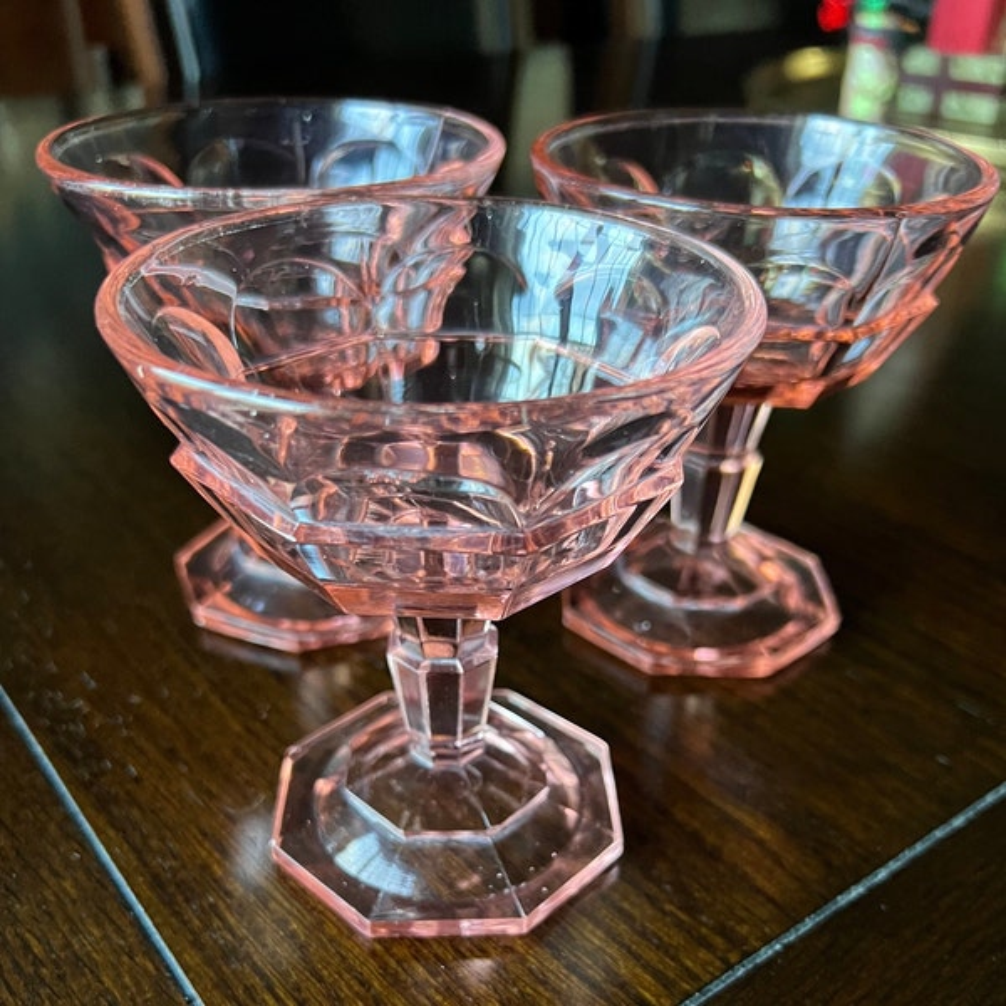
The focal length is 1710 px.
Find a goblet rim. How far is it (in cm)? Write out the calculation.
Pixel: (461, 411)
Opposite edges: (94, 311), (763, 316)
Size in pixels = √((763 - 94)² + (316 - 311)²) = 669 px
Physical size ≈ 9.7 cm
Distance from the camera = focal length · physical size / size in pixels = 1710 · 9.7 / 669 = 24.8 cm
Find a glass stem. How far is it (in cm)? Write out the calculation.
Pixel: (443, 683)
Opposite edges: (440, 619), (448, 763)
Size in pixels = √((448 - 440)² + (763 - 619)²) = 144 px
Physical size ≈ 2.5 cm
Distance from the camera = focal length · physical size / size in pixels = 1710 · 2.5 / 144 = 29.7 cm
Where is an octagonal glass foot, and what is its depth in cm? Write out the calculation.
Pixel: (446, 822)
Opposite edges: (275, 825), (617, 815)
Size in pixels = √((617 - 275)² + (825 - 815)²) = 342 px
Physical size ≈ 5.9 cm
Distance from the camera = focal length · physical size / size in pixels = 1710 · 5.9 / 342 = 29.5 cm
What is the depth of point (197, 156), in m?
0.390
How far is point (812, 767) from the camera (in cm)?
29.9
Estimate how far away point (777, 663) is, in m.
0.326
